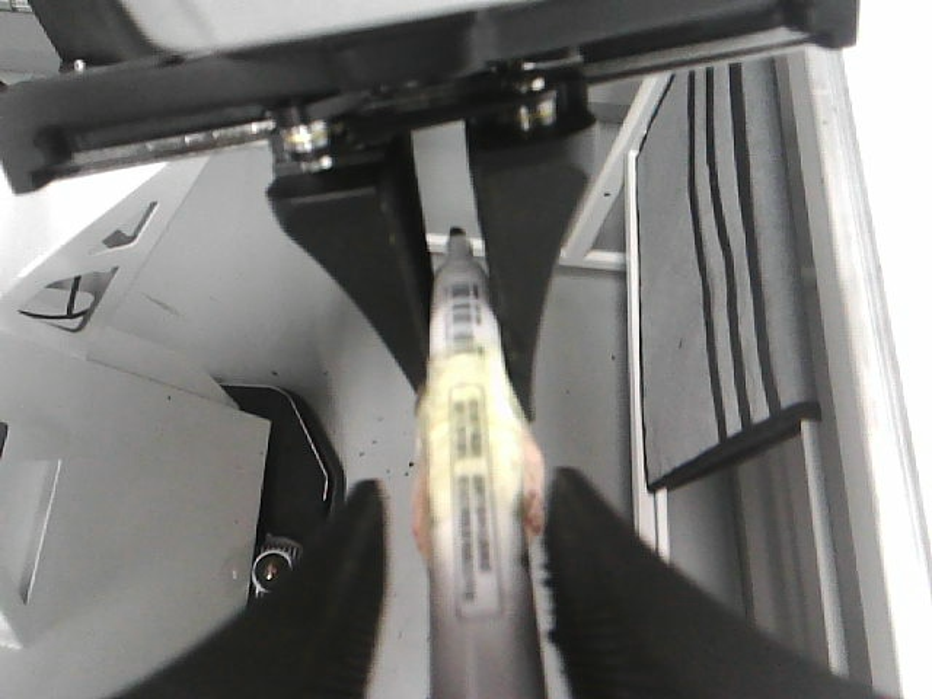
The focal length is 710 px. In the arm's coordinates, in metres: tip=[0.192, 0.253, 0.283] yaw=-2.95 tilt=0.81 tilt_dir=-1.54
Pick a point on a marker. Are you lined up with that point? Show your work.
Marker: at (469, 439)
Spot straight below the gripper: (476, 528)
Gap right in the picture ≈ -0.003 m
Gap up in the picture ≈ 0.011 m
Picture right, in the arm's axes = (cos(yaw), sin(yaw)) = (cos(-2.95), sin(-2.95)) = (-0.982, -0.190)
Picture up, in the arm's axes = (-sin(yaw), cos(yaw)) = (0.190, -0.982)
Move = gap right * picture right + gap up * picture up = -0.003 * (-0.982, -0.190) + 0.011 * (0.190, -0.982) = (0.005, -0.010) m
Goal = tip + move = (0.192, 0.253) + (0.005, -0.010) = (0.197, 0.243) m
Length of the move = sqrt(0.005^2 + (-0.010)^2) = 0.011 m
Lined up (within 0.02 m)? 0.011 < 0.02, so yes
